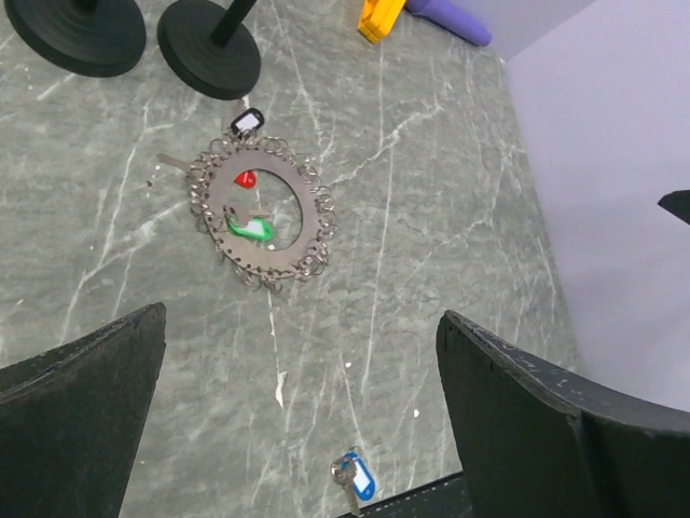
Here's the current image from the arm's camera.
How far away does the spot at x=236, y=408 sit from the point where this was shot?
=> 39 cm from the camera.
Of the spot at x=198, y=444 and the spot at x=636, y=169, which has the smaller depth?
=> The spot at x=198, y=444 is nearer.
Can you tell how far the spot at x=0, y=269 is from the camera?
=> Maybe 31 cm.
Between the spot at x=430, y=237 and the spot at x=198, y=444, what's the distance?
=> Looks like 39 cm.
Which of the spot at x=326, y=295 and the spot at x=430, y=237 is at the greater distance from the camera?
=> The spot at x=430, y=237 is further away.
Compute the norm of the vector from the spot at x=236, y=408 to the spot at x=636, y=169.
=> My estimate is 75 cm.
